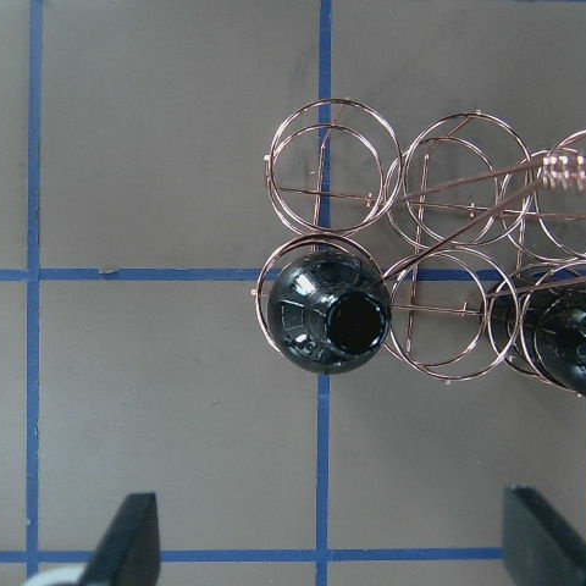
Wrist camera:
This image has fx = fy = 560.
**The basket near column 464, row 245: lateral and vertical shift needed to align the TCP?
A. right: 13.1 cm / up: 6.9 cm B. left: 13.1 cm / down: 6.9 cm C. left: 13.1 cm / up: 6.9 cm D. right: 13.1 cm / down: 6.9 cm**
A. right: 13.1 cm / up: 6.9 cm

**For this image, determine the depth of the basket near column 464, row 245.
A. 45.2 cm B. 21.2 cm**
A. 45.2 cm

